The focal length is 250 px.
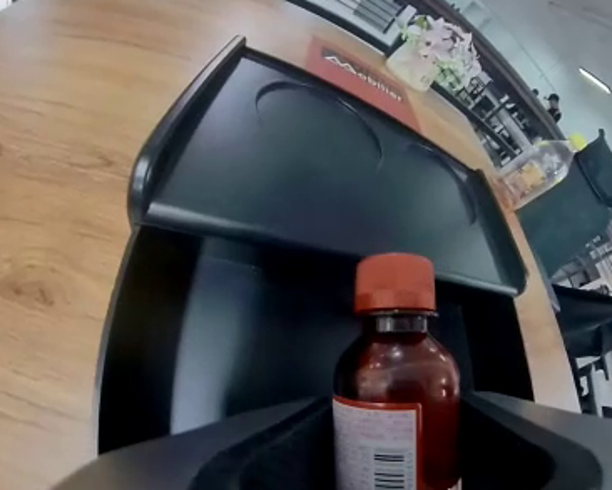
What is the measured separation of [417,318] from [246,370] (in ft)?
0.32

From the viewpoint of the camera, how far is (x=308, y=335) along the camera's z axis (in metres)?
0.15

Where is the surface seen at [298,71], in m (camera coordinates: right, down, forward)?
(-0.012, -0.121, 0.165)

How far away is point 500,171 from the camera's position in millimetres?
358

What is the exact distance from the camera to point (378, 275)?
7.6cm

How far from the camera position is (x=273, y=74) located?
158 millimetres

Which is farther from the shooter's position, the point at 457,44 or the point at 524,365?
the point at 457,44

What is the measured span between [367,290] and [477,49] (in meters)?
0.99

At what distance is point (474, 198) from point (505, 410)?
0.20 meters

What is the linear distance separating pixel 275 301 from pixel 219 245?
0.184ft

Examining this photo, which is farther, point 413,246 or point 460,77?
point 460,77

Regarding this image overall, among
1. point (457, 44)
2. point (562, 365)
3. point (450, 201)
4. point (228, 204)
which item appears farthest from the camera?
point (457, 44)

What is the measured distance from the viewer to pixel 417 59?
45.0 centimetres

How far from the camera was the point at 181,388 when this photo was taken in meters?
0.11

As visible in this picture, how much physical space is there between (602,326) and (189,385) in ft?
2.73

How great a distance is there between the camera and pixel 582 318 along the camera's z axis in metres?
0.35

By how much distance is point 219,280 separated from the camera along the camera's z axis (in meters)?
0.14

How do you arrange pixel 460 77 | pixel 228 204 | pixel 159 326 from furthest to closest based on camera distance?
pixel 460 77, pixel 159 326, pixel 228 204

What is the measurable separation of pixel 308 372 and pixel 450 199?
0.522 ft

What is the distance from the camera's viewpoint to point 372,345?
0.238 feet

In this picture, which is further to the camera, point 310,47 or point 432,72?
point 432,72

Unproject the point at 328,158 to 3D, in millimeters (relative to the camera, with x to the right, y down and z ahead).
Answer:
(11, -48, 138)

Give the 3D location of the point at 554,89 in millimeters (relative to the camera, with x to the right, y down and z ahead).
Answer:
(4587, -3393, 3032)
